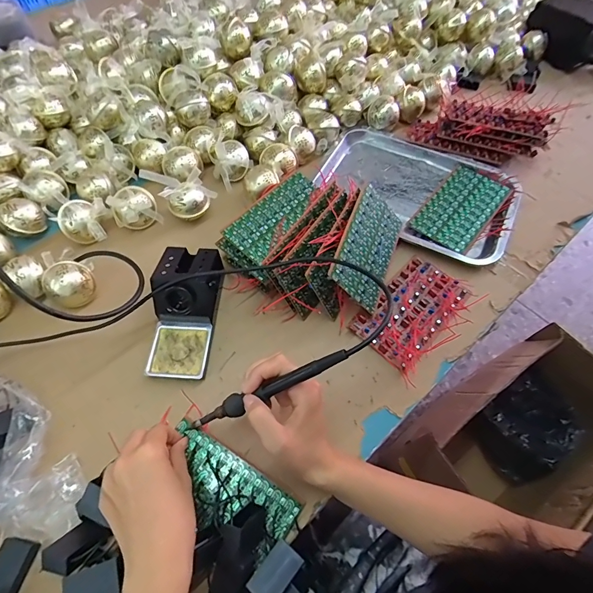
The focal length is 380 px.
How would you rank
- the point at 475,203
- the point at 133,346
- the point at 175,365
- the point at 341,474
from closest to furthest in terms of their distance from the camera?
the point at 341,474, the point at 175,365, the point at 133,346, the point at 475,203

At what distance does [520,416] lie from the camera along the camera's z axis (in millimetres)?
1047

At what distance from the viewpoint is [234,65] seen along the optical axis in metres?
0.643

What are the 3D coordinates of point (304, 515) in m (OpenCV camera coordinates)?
(0.009, 0.226, 0.394)

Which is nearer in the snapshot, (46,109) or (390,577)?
(390,577)

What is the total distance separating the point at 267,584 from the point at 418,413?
95.2cm

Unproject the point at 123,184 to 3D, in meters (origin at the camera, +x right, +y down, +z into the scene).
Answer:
(-0.278, -0.180, 0.611)

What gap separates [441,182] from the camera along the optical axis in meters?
0.614

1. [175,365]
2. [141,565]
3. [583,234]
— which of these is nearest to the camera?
[141,565]

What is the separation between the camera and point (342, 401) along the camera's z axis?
0.454 metres

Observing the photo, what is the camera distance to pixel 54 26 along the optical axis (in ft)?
2.641

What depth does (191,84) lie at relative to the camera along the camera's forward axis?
1.985 feet

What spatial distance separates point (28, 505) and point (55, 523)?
32 mm

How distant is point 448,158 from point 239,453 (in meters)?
0.559

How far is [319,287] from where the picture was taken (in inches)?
18.56

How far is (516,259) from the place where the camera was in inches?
21.96

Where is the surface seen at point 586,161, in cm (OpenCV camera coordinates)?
(54.0, -25.1, 71.1)

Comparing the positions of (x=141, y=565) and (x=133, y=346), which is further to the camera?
(x=133, y=346)

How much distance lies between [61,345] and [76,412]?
0.317 feet

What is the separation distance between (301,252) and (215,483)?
0.275m

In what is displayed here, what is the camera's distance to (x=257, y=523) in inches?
14.83

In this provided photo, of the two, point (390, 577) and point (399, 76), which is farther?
point (399, 76)

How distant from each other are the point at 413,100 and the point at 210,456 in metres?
0.654
